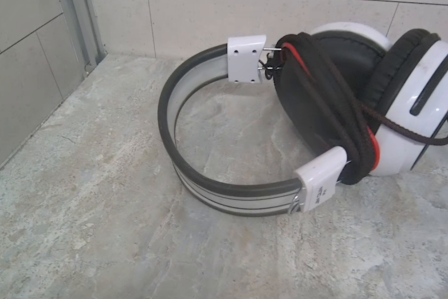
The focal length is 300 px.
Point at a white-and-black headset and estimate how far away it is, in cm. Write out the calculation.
Position in the image: (368, 96)
Edge pixels: (302, 33), (328, 197)
Span in pixels = √((328 − 302)² + (197 − 33)²) = 166 px
Real span ≈ 12.4 cm
Depth = focal length × real span / span in pixels = 300 × 12.4 / 166 = 22.4 cm
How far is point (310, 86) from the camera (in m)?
0.220
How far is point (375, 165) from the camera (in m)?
0.217
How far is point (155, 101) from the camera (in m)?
0.337
